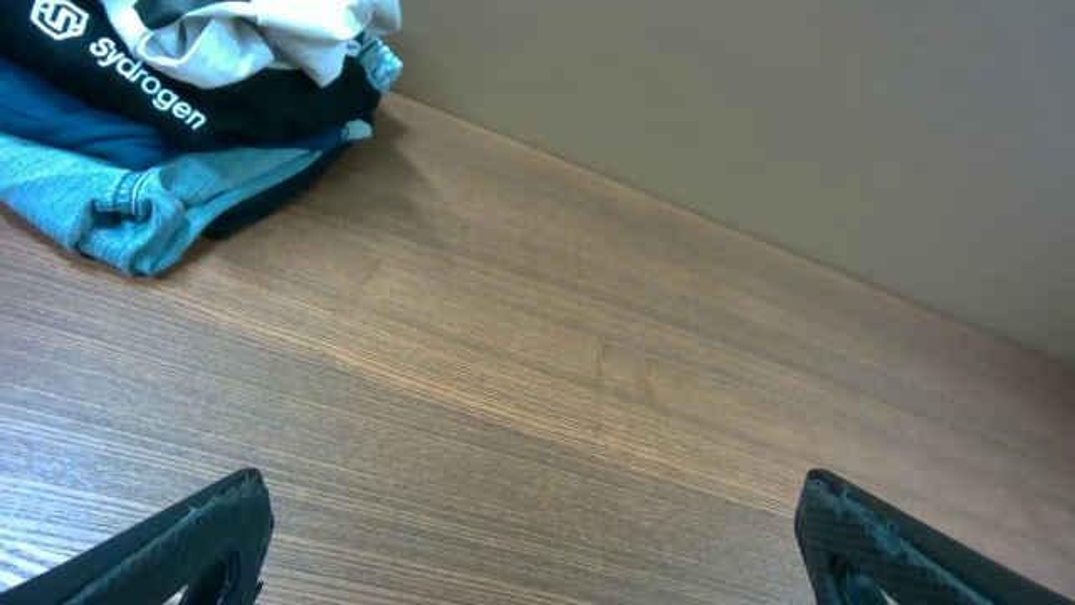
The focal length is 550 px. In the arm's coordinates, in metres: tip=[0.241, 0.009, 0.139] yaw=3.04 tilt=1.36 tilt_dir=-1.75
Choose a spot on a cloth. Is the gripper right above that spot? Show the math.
Cloth: at (121, 215)
Spot straight below the gripper: below the image
Offset right in the image ≈ -0.183 m
Offset up in the image ≈ 0.190 m
Image right, in the arm's axes = (cos(yaw), sin(yaw)) = (cos(3.04), sin(3.04)) = (-0.995, 0.101)
Image up, in the arm's axes = (-sin(yaw), cos(yaw)) = (-0.101, -0.995)
Move = offset right × image right + offset up × image up = -0.183 × (-0.995, 0.101) + 0.190 × (-0.101, -0.995) = (0.163, -0.208) m
New position = tip + move = (0.241, 0.009) + (0.163, -0.208) = (0.404, -0.199) m
Distance to move = √(0.163² + (-0.208)²) = 0.264 m
Lined up (within 0.02 m)? 0.264 ≥ 0.02, so no
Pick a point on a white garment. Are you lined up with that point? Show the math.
White garment: at (232, 39)
Spot straight below the gripper: below the image
Offset right in the image ≈ -0.158 m
Offset up in the image ≈ 0.255 m
Image right, in the arm's axes = (cos(yaw), sin(yaw)) = (cos(3.04), sin(3.04)) = (-0.995, 0.101)
Image up, in the arm's axes = (-sin(yaw), cos(yaw)) = (-0.101, -0.995)
Move = offset right × image right + offset up × image up = -0.158 × (-0.995, 0.101) + 0.255 × (-0.101, -0.995) = (0.131, -0.270) m
New position = tip + move = (0.241, 0.009) + (0.131, -0.270) = (0.372, -0.261) m
Distance to move = √(0.131² + (-0.270)²) = 0.300 m
Lined up (within 0.02 m)? 0.300 ≥ 0.02, so no
